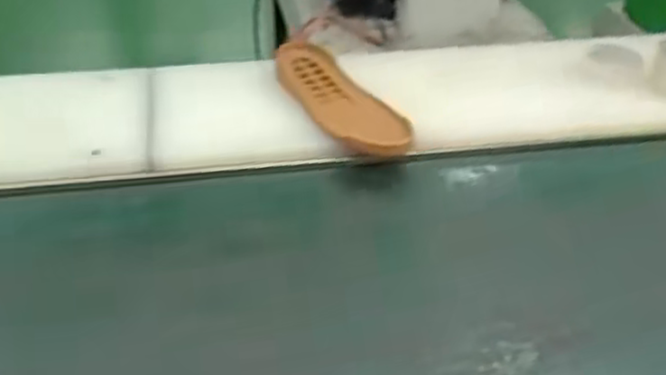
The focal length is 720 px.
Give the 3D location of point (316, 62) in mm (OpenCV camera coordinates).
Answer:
(-25, -185, 1069)

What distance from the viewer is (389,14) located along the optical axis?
4.059ft

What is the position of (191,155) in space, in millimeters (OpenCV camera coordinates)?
(-188, -42, 956)

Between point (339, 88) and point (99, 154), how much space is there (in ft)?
1.119

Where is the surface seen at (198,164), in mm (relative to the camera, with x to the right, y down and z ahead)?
(-178, -30, 958)

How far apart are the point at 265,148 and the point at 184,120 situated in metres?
0.118

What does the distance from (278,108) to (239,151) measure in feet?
0.276

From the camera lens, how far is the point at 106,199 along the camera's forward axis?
3.015 ft

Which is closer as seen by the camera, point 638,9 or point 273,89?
point 273,89

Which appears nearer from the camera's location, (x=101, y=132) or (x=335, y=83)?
(x=101, y=132)

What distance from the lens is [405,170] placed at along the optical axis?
981 millimetres

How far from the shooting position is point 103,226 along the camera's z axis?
89.0 centimetres

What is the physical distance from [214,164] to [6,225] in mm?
265

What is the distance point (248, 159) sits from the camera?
0.969m

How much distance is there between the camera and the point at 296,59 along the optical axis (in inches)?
41.83

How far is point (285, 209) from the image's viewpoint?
0.950 m

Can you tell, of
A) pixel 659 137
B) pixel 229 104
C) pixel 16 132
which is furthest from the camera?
pixel 659 137

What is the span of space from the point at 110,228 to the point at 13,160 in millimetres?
148

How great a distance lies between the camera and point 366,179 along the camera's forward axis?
98.4cm

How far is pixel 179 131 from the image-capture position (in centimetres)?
96.7

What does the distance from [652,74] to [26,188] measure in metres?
0.905

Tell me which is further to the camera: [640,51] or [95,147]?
[640,51]

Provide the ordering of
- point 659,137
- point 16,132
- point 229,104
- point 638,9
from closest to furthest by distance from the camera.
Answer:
point 16,132, point 229,104, point 659,137, point 638,9
